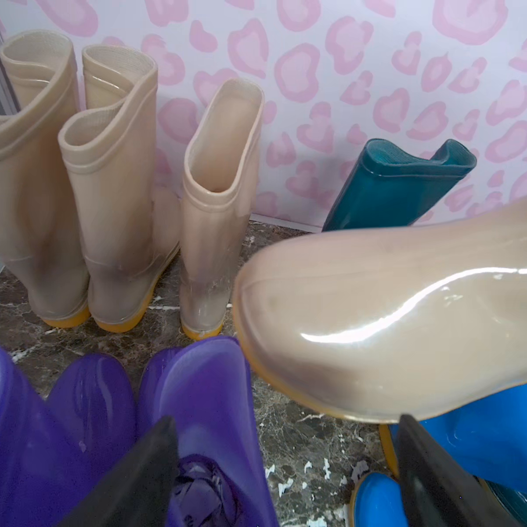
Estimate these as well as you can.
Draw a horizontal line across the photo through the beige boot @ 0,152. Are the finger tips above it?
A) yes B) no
B)
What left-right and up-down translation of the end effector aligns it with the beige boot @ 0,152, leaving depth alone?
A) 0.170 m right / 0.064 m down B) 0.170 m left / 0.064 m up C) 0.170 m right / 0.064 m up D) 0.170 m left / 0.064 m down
B)
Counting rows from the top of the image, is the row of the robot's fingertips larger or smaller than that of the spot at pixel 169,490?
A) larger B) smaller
B)
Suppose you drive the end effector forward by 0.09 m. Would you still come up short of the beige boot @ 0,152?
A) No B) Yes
B)
